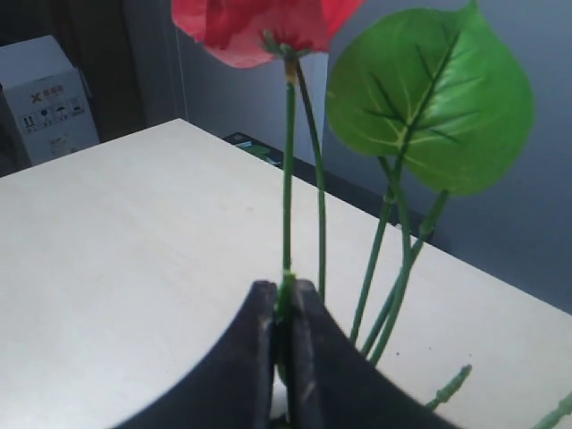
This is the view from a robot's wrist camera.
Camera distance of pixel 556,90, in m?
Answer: 0.58
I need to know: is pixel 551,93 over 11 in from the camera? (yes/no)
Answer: Yes.
